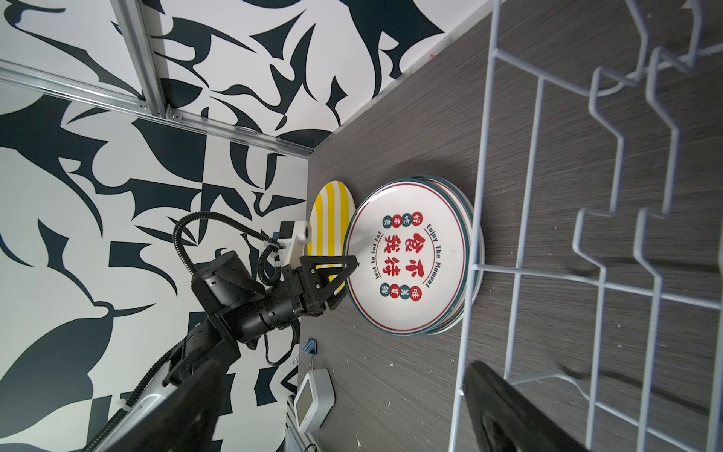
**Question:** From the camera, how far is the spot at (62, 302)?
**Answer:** approx. 55.6 cm

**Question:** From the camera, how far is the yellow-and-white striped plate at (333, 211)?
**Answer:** approx. 61.7 cm

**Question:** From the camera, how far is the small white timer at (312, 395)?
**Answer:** approx. 54.6 cm

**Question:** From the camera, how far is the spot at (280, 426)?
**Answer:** approx. 75.9 cm

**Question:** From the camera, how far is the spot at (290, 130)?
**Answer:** approx. 74.7 cm

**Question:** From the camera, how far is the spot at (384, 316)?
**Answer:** approx. 36.8 cm

